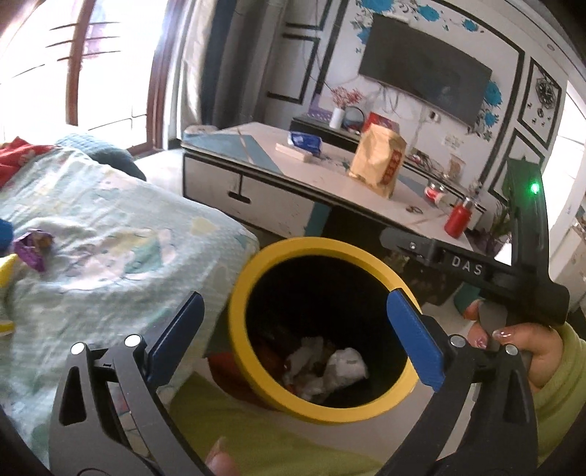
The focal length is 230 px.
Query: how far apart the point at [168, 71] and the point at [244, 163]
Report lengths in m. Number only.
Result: 1.56
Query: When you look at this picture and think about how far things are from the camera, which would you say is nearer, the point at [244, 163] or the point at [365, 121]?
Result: point at [244, 163]
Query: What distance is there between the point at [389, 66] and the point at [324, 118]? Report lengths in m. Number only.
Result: 0.86
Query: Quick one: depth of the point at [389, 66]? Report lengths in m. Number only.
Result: 1.54
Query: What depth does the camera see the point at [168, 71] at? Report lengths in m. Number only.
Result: 1.34
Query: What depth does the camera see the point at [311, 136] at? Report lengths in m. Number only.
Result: 1.03
